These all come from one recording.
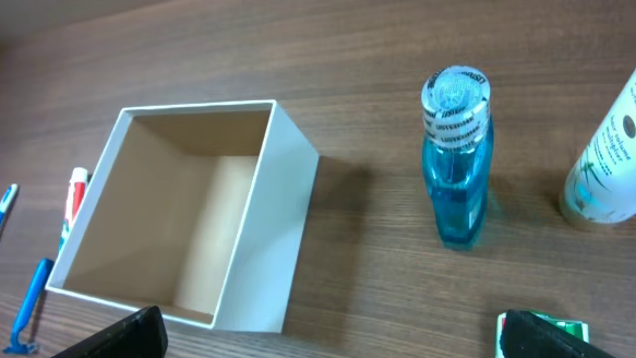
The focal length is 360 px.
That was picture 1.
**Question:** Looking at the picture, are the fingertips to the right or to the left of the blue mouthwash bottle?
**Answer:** left

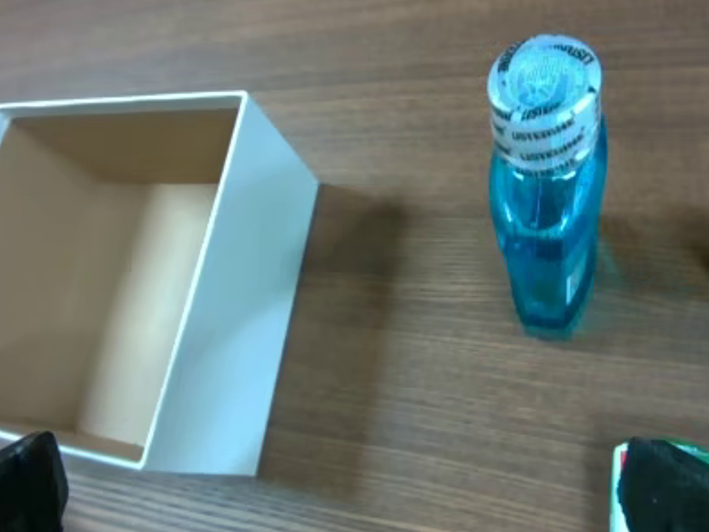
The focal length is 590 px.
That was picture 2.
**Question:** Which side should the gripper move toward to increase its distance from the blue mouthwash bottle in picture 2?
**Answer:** left

